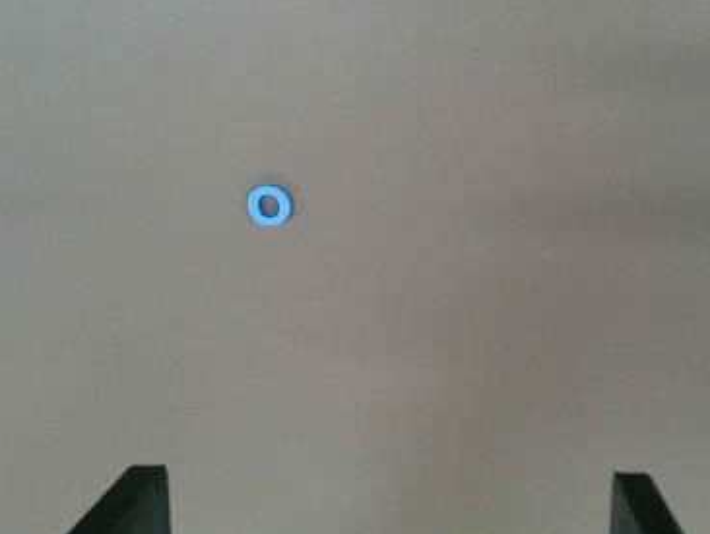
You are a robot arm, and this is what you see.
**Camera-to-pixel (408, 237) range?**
approx. 0.586 m

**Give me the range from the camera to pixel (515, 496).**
approx. 0.659 m

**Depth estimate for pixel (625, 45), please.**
approx. 0.511 m

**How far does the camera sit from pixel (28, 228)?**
approx. 0.625 m

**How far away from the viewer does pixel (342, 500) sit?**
approx. 0.684 m

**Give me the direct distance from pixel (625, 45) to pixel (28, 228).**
approx. 0.481 m

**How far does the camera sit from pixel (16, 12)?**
approx. 0.563 m

